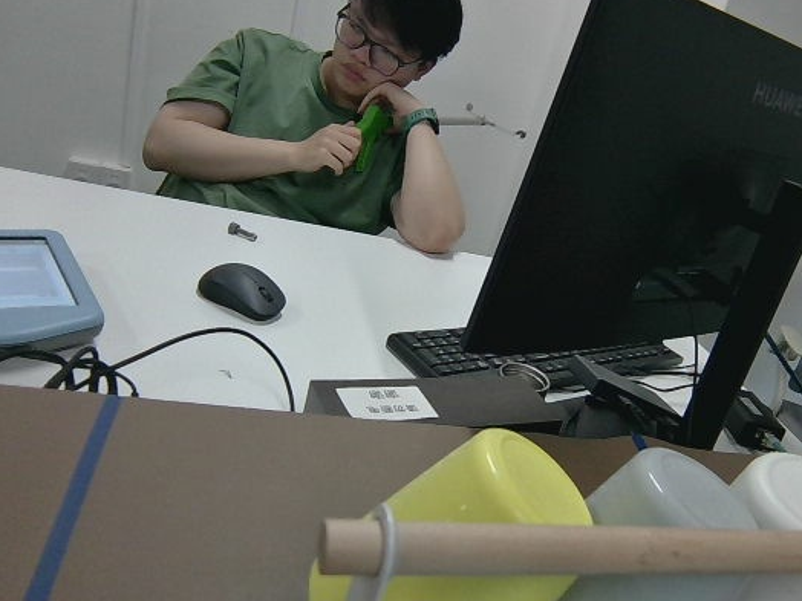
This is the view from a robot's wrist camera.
What's the real length of the mouse, longest dimension? Roughly is fine.
Answer: The length of the mouse is about 10 centimetres.
How far is the small white label seen at column 398, row 401 away from the mouse seen at column 237, row 286? Roughly is fine.
Answer: In the real scene, the small white label seen at column 398, row 401 and the mouse seen at column 237, row 286 are separated by 31 centimetres, point to point.
